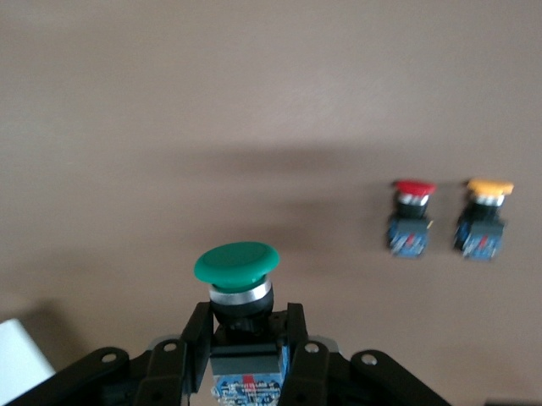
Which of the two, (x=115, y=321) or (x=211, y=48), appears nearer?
(x=211, y=48)

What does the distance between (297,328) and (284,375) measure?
3.7cm

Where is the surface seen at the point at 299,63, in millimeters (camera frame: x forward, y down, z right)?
(337, -146, 27)

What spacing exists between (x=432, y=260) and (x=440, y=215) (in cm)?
5.4

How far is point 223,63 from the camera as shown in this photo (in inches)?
13.57

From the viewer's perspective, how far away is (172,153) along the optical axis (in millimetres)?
372

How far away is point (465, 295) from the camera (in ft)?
1.234

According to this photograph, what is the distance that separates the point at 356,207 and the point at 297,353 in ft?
0.885

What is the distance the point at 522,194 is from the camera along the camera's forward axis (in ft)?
1.131

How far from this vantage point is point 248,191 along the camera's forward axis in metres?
0.374

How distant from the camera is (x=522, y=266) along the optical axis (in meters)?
0.362

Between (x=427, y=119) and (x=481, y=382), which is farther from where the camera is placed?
(x=481, y=382)

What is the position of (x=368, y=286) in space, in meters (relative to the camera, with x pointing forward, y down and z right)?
(0.385, 0.097, 0.113)

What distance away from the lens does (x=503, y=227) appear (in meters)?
0.329

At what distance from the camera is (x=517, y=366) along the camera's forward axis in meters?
0.390

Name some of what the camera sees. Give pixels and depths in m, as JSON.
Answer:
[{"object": "red-capped button", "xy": [412, 222], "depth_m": 0.337}, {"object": "yellow-orange-capped button", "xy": [483, 222], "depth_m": 0.333}]

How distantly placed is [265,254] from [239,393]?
6.9 cm
